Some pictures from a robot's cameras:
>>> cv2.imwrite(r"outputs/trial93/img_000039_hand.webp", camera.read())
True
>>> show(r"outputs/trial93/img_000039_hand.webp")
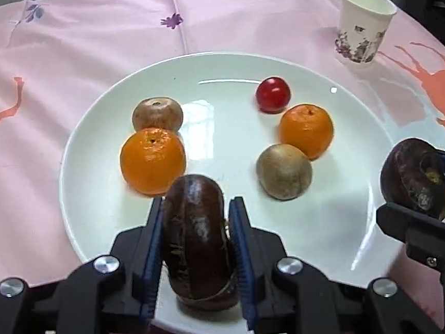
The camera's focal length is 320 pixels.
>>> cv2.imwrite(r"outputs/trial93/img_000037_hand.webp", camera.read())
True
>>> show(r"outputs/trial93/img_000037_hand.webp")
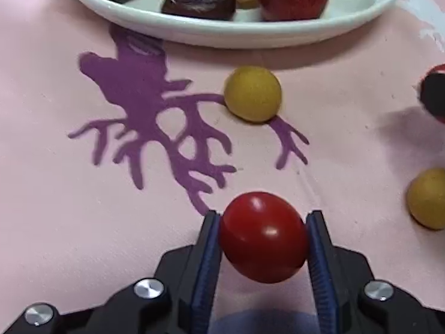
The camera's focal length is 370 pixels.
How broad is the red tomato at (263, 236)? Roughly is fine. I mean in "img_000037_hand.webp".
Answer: 26mm.
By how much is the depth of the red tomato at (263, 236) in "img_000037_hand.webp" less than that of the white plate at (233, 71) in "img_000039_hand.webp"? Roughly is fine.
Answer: 200mm.
